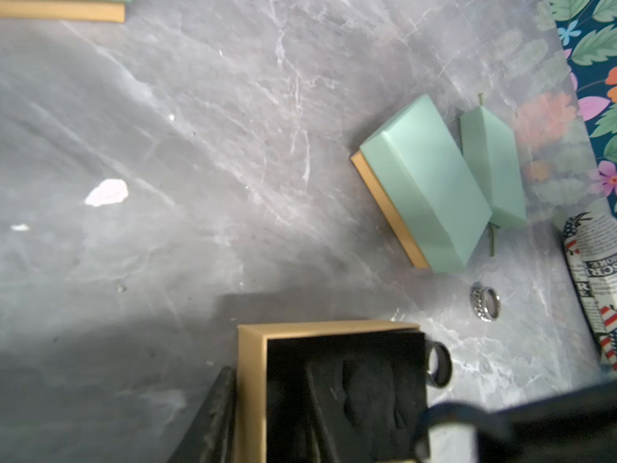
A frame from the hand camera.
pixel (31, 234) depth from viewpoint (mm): 68
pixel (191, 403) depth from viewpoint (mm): 84
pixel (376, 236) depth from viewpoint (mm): 149
